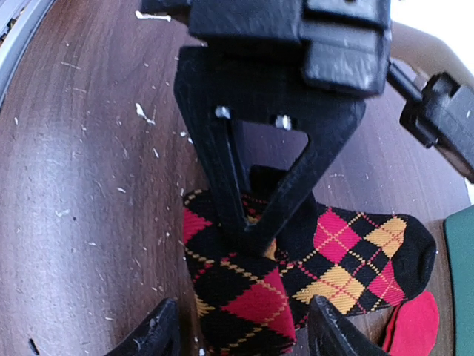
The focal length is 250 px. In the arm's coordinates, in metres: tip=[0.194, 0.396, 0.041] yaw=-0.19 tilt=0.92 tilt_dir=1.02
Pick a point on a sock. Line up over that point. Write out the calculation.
Sock: pixel (244, 311)
Spot straight below the gripper: (243, 311)
Error right in the picture ≈ 0.000 m
Error up in the picture ≈ 0.000 m
Picture right, in the arm's axes = (cos(yaw), sin(yaw)) = (cos(-0.19), sin(-0.19)) = (0.982, -0.189)
Picture up, in the arm's axes = (-sin(yaw), cos(yaw)) = (0.189, 0.982)
Move = error right · picture right + error up · picture up = 0.000 · (0.982, -0.189) + 0.000 · (0.189, 0.982) = (0.000, 0.000) m
Goal = tip + move = (0.194, 0.396) + (0.000, 0.000) = (0.194, 0.396) m
Distance to move = √(0.000² + 0.000²) = 0.000 m
Lined up before the move (within 0.02 m)? 0.000 < 0.02, so yes
